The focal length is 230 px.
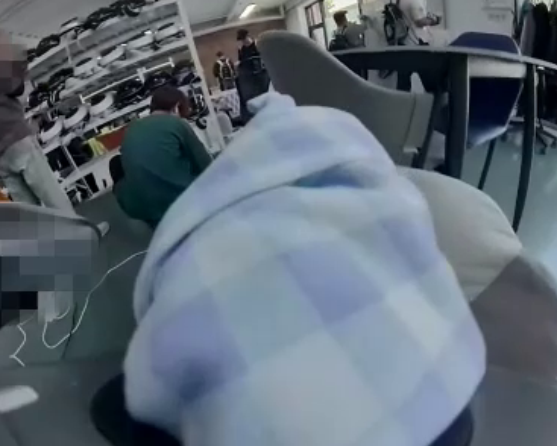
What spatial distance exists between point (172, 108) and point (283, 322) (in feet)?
5.124

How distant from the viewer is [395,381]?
7.0cm

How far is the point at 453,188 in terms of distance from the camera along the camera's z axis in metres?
0.371

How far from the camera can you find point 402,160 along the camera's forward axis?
46.0cm

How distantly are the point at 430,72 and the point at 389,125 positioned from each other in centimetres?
17.9

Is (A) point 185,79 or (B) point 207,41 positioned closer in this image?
(A) point 185,79

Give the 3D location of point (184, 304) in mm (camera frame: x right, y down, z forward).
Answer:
(-33, 29, 75)

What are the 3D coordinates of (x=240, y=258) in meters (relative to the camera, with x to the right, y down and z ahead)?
(-0.013, 0.012, 0.077)

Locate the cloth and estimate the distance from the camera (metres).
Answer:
(308, 311), 0.075 metres

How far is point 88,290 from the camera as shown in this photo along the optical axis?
103.1 cm

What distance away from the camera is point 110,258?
48.42 inches

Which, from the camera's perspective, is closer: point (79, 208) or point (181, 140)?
point (181, 140)

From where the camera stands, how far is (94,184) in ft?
8.907

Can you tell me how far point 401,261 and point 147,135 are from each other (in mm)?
1277

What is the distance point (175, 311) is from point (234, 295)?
0.023 m

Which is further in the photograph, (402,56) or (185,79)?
(185,79)

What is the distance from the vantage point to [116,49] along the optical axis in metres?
1.572

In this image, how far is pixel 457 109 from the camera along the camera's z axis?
37.8 cm
